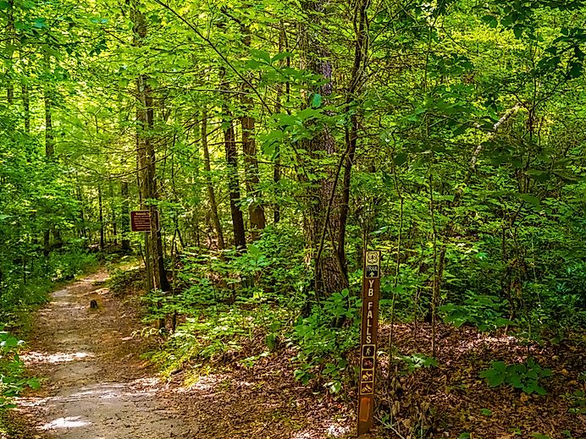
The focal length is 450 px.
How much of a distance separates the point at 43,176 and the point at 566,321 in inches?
519

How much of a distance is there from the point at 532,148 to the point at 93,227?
87.2 feet

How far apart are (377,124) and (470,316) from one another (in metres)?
2.24

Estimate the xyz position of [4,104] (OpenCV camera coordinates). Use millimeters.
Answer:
(-5606, -2237, 8518)

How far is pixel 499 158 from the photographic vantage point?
288 centimetres

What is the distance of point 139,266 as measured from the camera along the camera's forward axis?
18877 mm

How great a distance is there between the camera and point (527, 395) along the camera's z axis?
4692 mm

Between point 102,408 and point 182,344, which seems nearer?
point 102,408

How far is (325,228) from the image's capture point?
5.06 metres

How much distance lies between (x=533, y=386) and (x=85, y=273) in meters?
21.2

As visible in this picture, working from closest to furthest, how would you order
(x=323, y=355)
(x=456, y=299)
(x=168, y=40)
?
(x=168, y=40) → (x=323, y=355) → (x=456, y=299)

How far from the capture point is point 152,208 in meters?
10.6

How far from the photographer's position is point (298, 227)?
25.3ft

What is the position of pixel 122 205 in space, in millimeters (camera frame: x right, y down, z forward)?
(-7905, -662, 20417)

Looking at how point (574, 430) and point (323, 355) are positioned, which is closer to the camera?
point (574, 430)

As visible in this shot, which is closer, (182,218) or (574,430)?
(574,430)

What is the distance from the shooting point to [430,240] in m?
5.99

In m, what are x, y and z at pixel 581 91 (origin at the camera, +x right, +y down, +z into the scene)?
(3.63, -1.61, 5.80)

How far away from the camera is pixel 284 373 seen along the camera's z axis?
655 cm

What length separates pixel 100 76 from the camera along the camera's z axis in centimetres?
724

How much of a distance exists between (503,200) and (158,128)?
6124 mm

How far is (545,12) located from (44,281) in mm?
18594

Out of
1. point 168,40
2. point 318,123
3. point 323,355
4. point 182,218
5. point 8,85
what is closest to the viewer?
point 318,123
